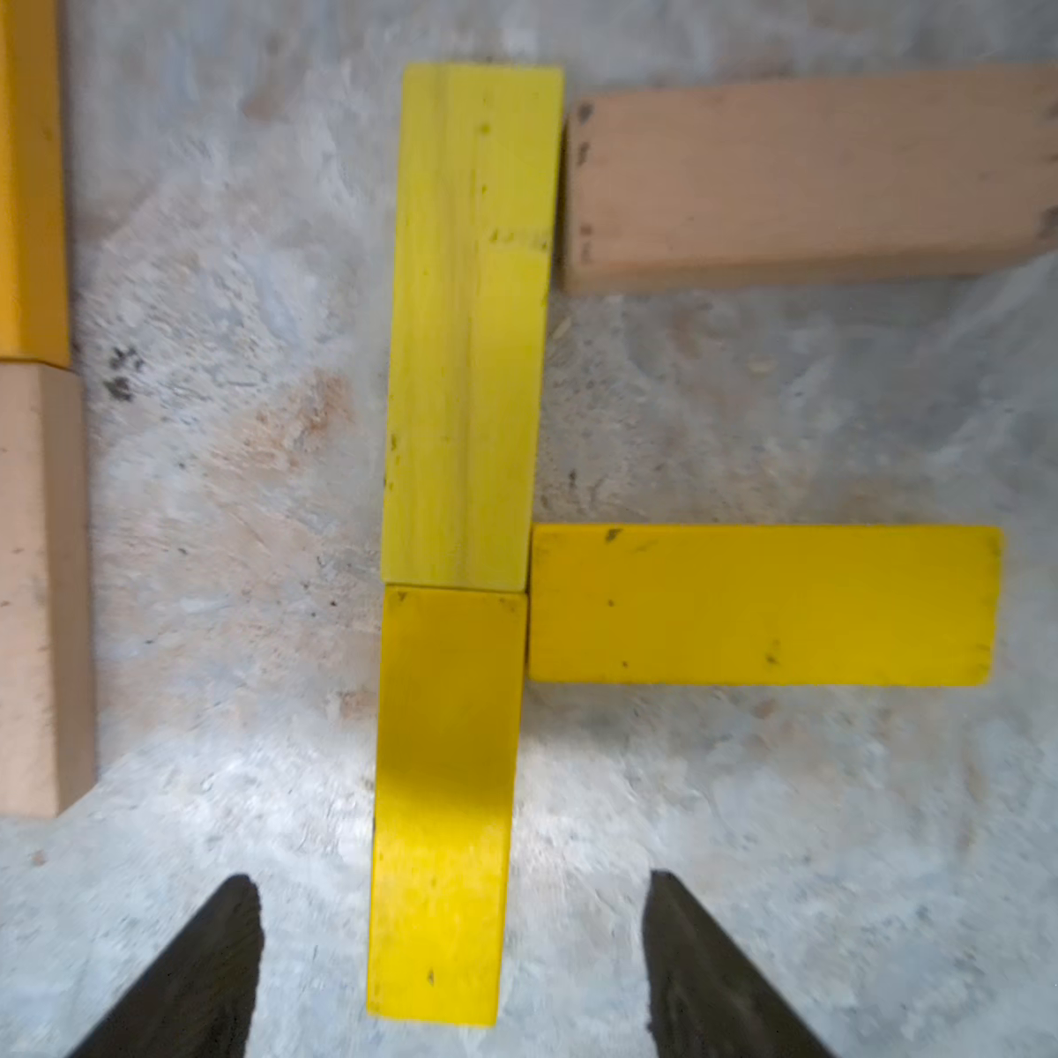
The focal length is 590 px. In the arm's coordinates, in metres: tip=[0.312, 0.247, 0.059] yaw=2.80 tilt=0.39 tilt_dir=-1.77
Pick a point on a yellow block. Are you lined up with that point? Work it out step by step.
Yellow block: pixel (442, 807)
Where the gripper would land: (454, 804)
Offset right in the image ≈ -0.003 m
Offset up in the image ≈ -0.001 m
Image right, in the arm's axes = (cos(yaw), sin(yaw)) = (cos(2.80), sin(2.80)) = (-0.942, 0.335)
Image up, in the arm's axes = (-sin(yaw), cos(yaw)) = (-0.335, -0.942)
Move = offset right × image right + offset up × image up = -0.003 × (-0.942, 0.335) + (-0.001) × (-0.335, -0.942) = (0.003, 0.000) m
Goal = tip + move = (0.312, 0.247) + (0.003, 0.000) = (0.315, 0.247) m
Length of the move = √(0.003² + 0.000²) = 0.003 m
Lined up (within 0.02 m)? 0.003 < 0.02, so yes
